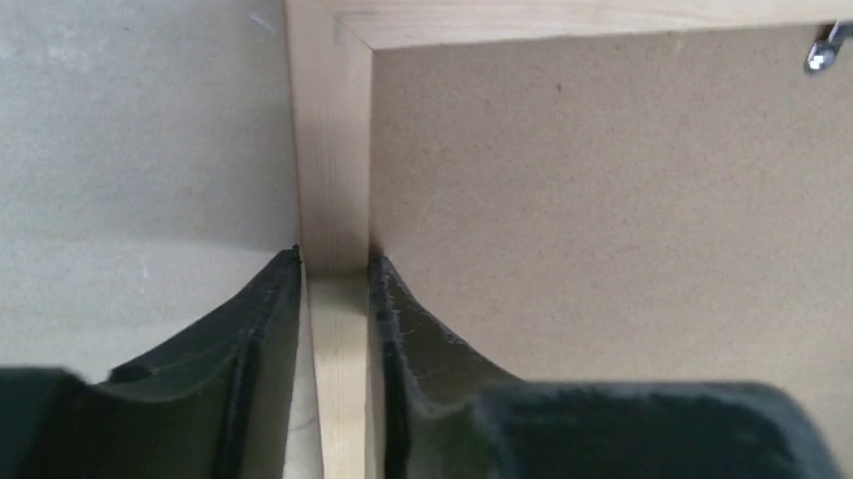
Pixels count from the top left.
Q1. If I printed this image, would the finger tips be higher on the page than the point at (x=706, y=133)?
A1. no

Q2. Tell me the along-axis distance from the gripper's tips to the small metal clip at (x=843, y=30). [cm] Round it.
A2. 3 centimeters

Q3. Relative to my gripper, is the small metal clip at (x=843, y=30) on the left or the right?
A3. right

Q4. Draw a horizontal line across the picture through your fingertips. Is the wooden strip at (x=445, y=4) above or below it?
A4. above

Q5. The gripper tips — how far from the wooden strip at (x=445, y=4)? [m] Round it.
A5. 0.07 meters

